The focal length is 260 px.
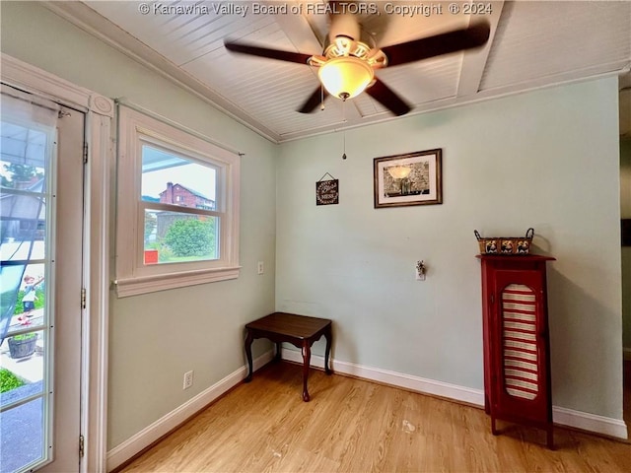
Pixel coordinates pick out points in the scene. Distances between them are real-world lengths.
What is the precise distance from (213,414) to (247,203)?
1771 millimetres

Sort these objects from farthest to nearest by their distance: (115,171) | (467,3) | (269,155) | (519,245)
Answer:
1. (269,155)
2. (519,245)
3. (115,171)
4. (467,3)

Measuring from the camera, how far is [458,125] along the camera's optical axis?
2145mm

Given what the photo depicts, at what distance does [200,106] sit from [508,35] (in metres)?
2.06

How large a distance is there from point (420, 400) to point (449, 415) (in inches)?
9.2

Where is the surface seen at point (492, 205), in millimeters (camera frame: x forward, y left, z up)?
(2033, -1390, 244)

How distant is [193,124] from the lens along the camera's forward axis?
1.97m

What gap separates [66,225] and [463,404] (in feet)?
9.57

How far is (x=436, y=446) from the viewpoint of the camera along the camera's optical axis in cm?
165

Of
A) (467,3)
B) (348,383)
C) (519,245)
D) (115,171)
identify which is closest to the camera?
(467,3)

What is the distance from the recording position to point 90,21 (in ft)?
4.40

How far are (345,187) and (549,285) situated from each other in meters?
1.77

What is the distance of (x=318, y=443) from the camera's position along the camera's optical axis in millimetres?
1686

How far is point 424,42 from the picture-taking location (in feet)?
3.79

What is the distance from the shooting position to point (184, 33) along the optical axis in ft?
4.71

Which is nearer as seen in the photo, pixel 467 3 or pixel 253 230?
pixel 467 3

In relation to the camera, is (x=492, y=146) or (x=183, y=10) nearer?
(x=183, y=10)

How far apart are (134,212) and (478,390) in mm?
2811

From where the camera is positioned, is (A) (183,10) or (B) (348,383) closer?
(A) (183,10)

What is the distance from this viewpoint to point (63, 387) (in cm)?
132

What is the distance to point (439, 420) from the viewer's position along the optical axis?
6.21 ft

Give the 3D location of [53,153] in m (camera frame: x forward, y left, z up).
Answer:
(1.27, 1.29, 0.41)

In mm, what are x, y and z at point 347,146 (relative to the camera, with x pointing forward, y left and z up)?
(2566, -318, 894)
